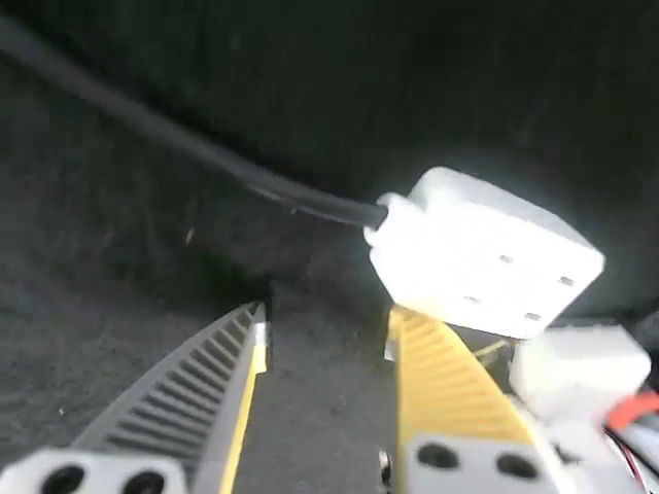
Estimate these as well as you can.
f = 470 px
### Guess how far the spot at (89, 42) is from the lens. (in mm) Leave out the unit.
80

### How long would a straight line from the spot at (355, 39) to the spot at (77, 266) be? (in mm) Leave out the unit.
78

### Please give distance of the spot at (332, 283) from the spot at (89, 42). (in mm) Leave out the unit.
79

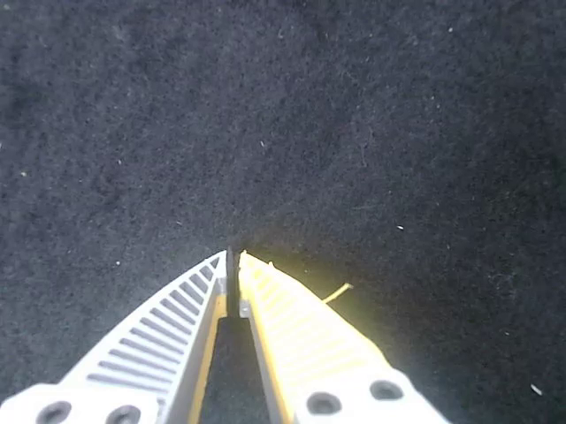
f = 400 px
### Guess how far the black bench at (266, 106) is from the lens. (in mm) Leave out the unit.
126

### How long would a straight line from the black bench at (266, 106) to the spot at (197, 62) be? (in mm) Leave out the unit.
25

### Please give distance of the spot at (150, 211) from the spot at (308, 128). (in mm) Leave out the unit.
56

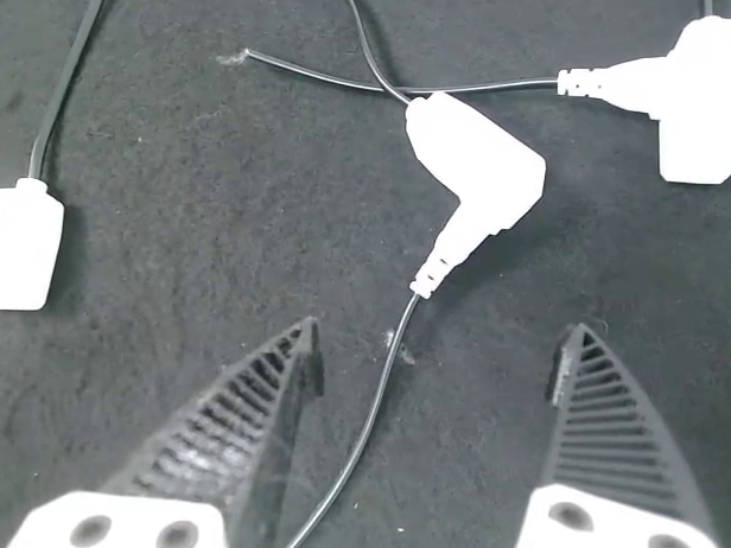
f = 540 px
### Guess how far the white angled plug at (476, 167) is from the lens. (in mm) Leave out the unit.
187

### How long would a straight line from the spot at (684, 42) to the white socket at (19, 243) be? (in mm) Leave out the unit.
263

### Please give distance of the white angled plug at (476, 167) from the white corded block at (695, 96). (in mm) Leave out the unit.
72

